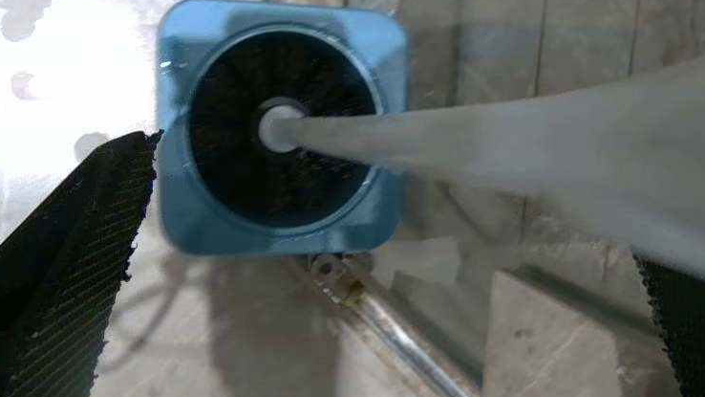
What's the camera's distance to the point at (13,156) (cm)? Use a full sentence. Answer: The distance between the camera and the point at (13,156) comes out to 36.8 centimeters.
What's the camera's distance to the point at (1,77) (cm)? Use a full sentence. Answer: The distance between the camera and the point at (1,77) comes out to 35.9 centimeters.
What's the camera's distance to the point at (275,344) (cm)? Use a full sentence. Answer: The distance between the camera and the point at (275,344) comes out to 43.3 centimeters.
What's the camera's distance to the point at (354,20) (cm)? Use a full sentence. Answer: The distance between the camera and the point at (354,20) comes out to 24.5 centimeters.
